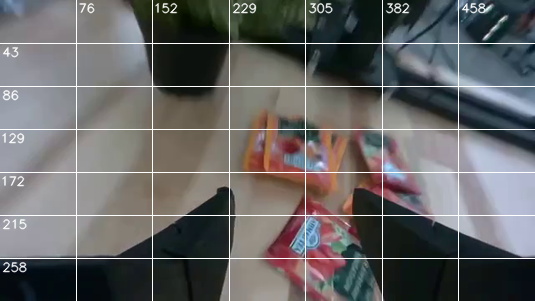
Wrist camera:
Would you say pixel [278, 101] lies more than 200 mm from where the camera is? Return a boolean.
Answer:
True
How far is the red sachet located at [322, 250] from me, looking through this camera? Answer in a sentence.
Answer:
The camera is 198 mm from the red sachet located at [322, 250].
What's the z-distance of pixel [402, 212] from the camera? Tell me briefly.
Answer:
Depth: 81 mm.
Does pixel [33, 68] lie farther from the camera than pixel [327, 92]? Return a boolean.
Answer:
False
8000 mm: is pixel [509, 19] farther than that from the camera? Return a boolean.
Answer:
False
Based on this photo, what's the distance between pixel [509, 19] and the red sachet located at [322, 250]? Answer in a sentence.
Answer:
I'd say 4809 mm.
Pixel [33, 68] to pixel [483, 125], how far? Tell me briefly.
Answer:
Straight line: 530 mm.
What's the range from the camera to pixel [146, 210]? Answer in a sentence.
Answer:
It's 182 mm away.
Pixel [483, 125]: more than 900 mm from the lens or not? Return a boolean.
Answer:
False
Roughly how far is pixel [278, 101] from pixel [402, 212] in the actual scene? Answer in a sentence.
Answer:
They're about 232 mm apart.
